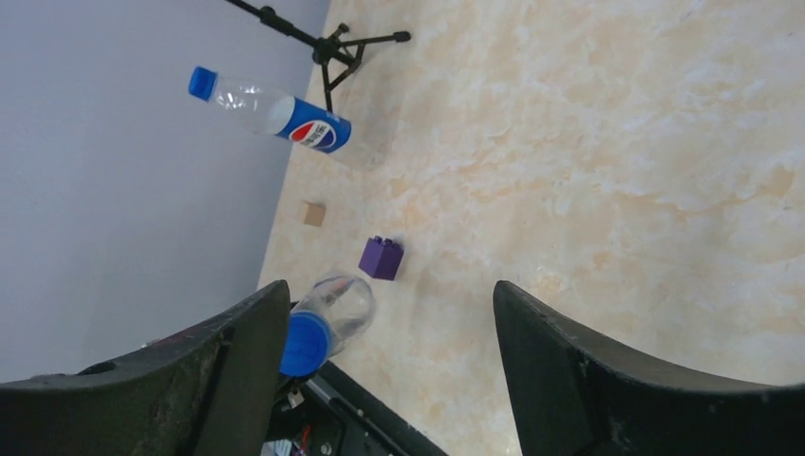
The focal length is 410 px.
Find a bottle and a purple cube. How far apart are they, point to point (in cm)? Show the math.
Bottle: pixel (345, 309), depth ≈ 26.2 cm
Purple cube: pixel (381, 258), depth ≈ 46.0 cm
Difference in the image plane ≈ 2.2 cm
Depth difference = 46.0 - 26.2 = 19.8 cm
Distance = √(difference in the image plane² + depth difference²) = √(2.2² + 19.8²) = 19.9 cm
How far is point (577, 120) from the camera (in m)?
0.349
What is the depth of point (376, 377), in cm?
47.4
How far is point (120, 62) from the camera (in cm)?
61.3
